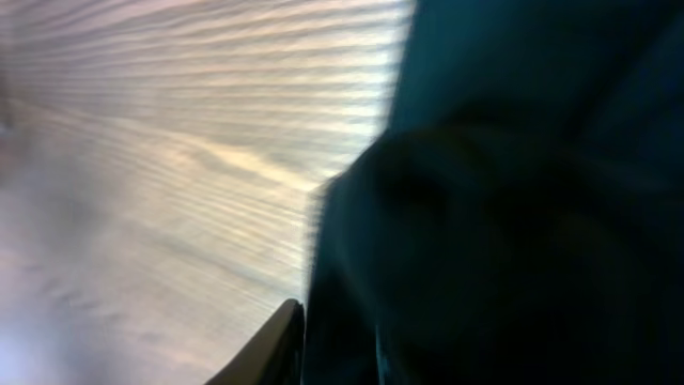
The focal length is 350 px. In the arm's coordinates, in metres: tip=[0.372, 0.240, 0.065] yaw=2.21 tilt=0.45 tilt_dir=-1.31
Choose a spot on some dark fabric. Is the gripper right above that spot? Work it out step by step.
Dark fabric: pixel (499, 247)
Where the gripper would land: (393, 245)
Gap right in the picture ≈ 0.039 m
Gap up in the picture ≈ 0.002 m
Picture right, in the arm's axes = (cos(yaw), sin(yaw)) = (cos(2.21), sin(2.21)) = (-0.597, 0.803)
Picture up, in the arm's axes = (-sin(yaw), cos(yaw)) = (-0.803, -0.597)
Move = gap right · picture right + gap up · picture up = 0.039 · (-0.597, 0.803) + 0.002 · (-0.803, -0.597) = (-0.025, 0.030) m
New position = tip + move = (0.372, 0.240) + (-0.025, 0.030) = (0.347, 0.270) m
Length of the move = √((-0.025)² + 0.030²) = 0.039 m
Lined up (within 0.02 m)? 0.039 ≥ 0.02, so no
